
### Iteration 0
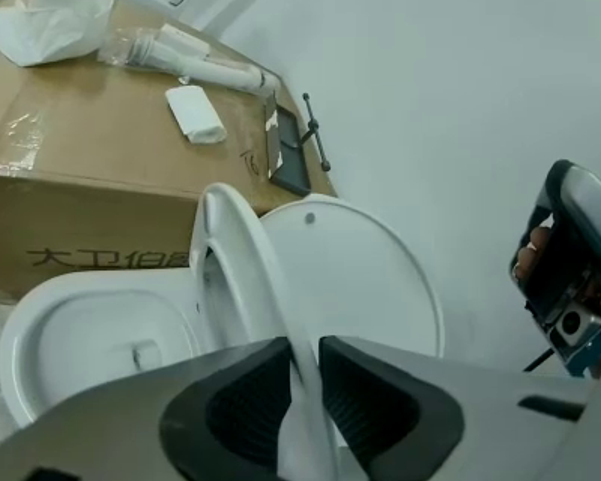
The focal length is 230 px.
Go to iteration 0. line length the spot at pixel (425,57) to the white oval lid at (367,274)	53.4cm.

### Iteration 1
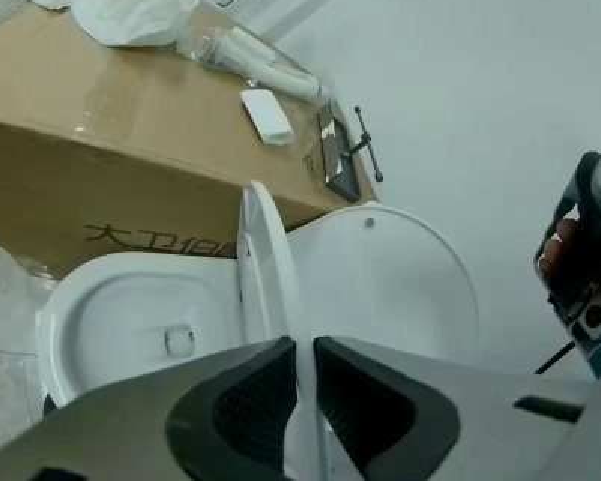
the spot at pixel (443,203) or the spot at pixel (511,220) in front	The spot at pixel (511,220).
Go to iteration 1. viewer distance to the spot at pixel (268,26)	54.5cm.
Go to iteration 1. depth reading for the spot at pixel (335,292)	36.7cm.

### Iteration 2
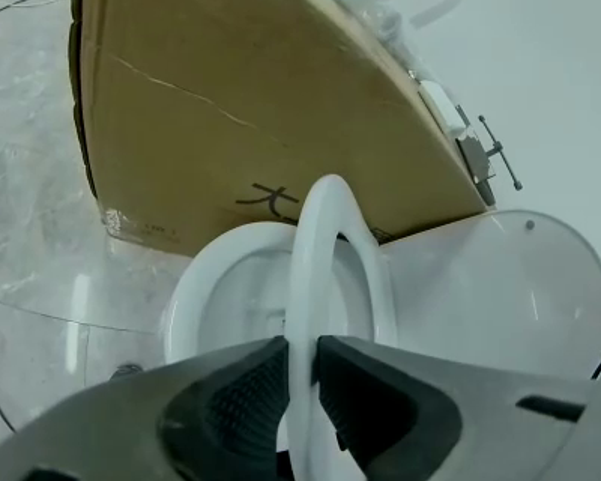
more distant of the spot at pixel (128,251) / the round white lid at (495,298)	The spot at pixel (128,251).

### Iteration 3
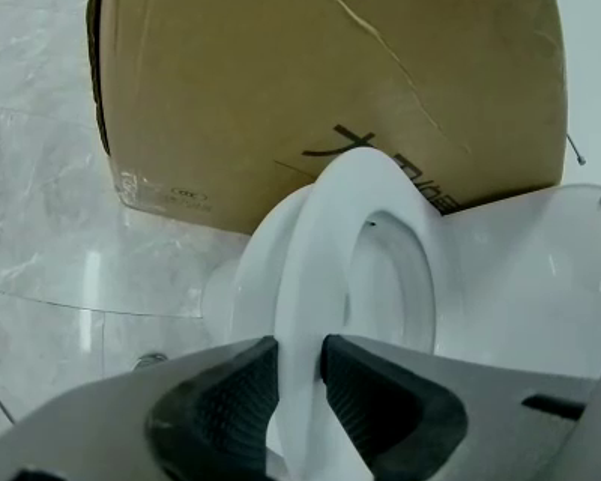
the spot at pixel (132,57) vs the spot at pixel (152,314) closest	The spot at pixel (132,57).
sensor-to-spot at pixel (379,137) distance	22.4cm.
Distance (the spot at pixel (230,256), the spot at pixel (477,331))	56.4cm.
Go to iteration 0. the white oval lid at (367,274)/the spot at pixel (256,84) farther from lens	The spot at pixel (256,84).
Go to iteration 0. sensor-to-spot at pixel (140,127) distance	25.8cm.
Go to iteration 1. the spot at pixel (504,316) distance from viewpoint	35.1cm.
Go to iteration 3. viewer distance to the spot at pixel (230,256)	56.8cm.
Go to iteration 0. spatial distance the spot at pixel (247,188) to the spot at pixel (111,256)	27.8cm.
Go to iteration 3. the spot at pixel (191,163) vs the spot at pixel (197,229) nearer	The spot at pixel (191,163).
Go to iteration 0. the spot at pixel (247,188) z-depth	36.0cm.
